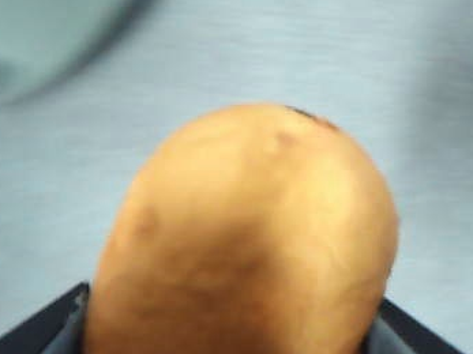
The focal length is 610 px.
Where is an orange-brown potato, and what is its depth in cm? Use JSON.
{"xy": [248, 256], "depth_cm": 9.7}
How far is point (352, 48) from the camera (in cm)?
29.7
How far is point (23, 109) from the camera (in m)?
0.35
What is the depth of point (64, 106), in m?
0.34
